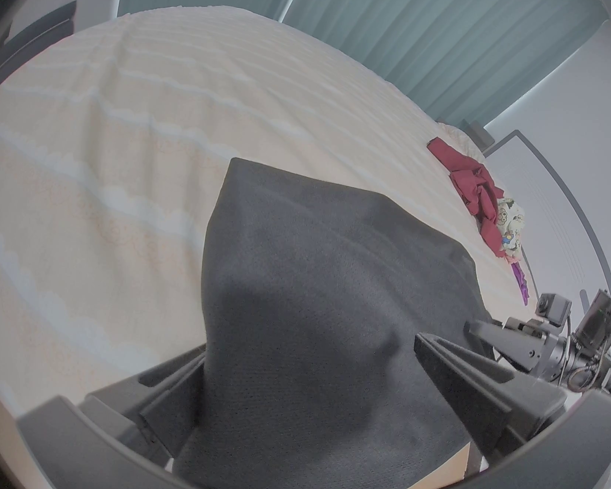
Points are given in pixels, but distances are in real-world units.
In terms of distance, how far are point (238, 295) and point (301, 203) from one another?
0.232 ft

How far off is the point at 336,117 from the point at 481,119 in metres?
1.884

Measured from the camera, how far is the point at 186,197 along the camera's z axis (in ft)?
0.369

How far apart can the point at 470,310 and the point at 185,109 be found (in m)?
0.373

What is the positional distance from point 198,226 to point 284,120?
0.156 meters

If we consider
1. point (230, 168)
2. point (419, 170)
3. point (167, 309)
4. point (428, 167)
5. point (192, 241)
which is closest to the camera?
point (167, 309)

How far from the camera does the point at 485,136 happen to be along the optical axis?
1007 mm

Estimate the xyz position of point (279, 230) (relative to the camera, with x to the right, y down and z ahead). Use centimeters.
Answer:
(-1.5, -0.8, 10.9)

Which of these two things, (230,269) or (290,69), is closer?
(230,269)

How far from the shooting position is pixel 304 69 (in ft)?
1.029

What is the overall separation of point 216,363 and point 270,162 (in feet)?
0.479

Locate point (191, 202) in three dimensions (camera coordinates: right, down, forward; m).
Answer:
(-0.073, -0.027, 0.113)

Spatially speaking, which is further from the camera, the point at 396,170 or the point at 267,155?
the point at 396,170

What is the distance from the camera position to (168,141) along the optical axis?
4.78 inches

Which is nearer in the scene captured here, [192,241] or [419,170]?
[192,241]

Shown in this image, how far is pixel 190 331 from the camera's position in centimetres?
8.4

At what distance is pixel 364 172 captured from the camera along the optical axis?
0.215 meters

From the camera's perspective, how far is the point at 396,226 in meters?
0.156

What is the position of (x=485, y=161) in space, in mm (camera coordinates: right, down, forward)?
(996, -473, 748)

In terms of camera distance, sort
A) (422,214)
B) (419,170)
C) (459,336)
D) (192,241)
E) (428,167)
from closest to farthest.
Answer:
(192,241) < (459,336) < (422,214) < (419,170) < (428,167)

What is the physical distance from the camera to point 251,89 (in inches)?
7.75

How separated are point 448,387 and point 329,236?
0.339 feet

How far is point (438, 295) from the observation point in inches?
6.15
